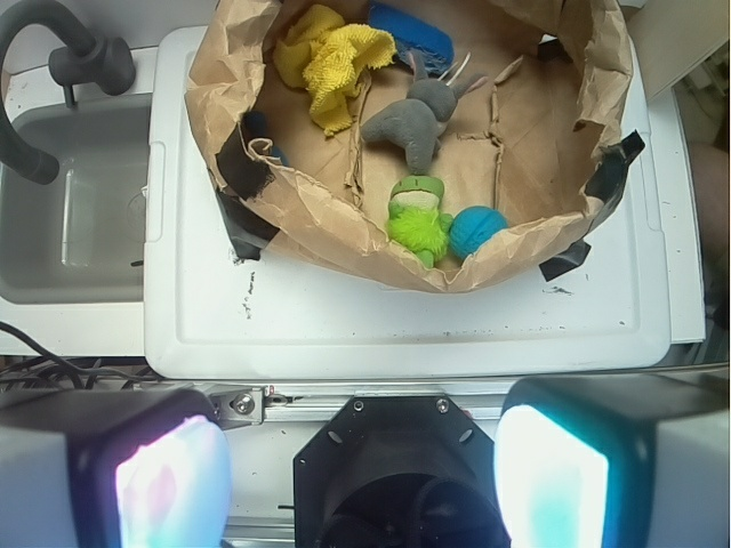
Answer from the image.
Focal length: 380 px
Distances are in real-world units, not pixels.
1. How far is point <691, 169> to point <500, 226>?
Best guess: 0.196 m.
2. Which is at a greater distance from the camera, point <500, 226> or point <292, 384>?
It would be point <292, 384>.
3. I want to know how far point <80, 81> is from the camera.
That's 0.302 m.
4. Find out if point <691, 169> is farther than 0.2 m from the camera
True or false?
true
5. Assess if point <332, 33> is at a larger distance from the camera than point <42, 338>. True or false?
false
